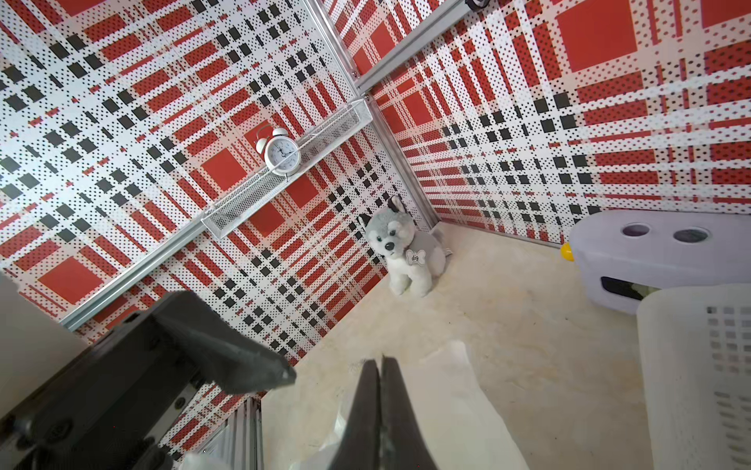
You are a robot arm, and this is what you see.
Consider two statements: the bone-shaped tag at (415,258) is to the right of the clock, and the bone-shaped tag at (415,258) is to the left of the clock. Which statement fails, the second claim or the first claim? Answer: the second claim
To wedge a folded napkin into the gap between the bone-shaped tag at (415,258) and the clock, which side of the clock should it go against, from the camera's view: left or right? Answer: right
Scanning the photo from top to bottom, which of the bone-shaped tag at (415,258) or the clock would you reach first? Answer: the clock
